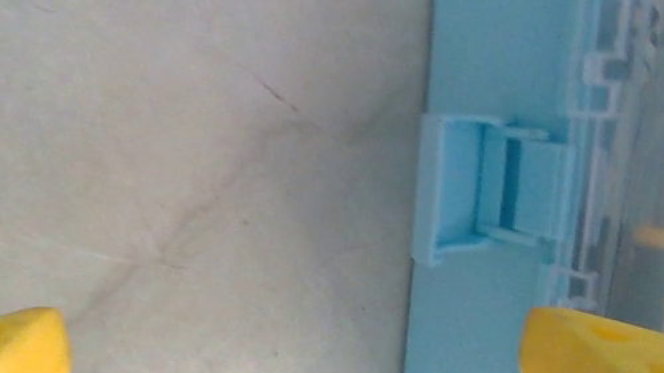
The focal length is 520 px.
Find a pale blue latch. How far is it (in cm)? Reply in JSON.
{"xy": [493, 178], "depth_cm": 18.7}
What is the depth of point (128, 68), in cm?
15.6
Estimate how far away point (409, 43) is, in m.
0.222
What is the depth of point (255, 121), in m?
0.183
